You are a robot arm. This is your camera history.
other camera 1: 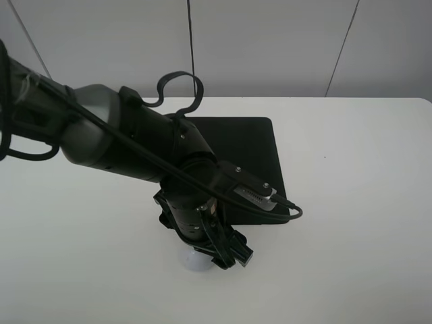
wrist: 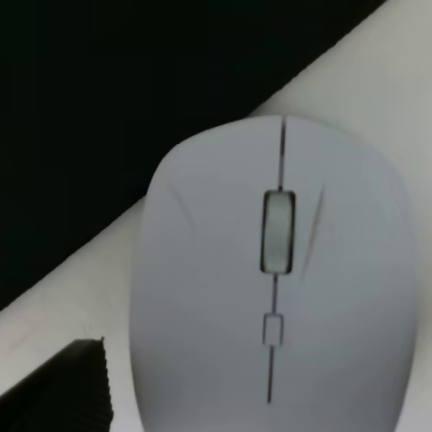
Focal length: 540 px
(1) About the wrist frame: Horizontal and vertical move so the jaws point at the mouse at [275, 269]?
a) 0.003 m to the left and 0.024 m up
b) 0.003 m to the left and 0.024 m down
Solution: a) 0.003 m to the left and 0.024 m up
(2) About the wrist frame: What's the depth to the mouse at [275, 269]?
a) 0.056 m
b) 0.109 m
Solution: b) 0.109 m
